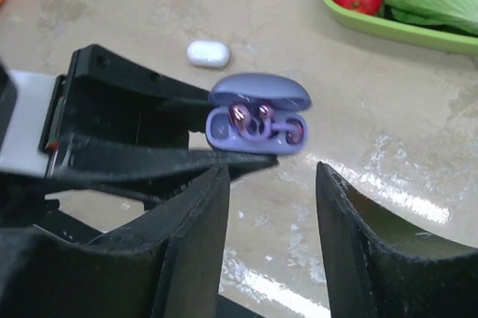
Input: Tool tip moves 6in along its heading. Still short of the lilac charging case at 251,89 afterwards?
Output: No
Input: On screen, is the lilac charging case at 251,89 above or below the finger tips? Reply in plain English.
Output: The lilac charging case at 251,89 appears above the finger tips in the photo.
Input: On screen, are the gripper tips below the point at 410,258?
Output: No.
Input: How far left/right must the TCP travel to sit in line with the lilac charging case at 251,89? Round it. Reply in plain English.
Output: I need to move sideways to line up with the lilac charging case at 251,89, and the move is 1cm left.
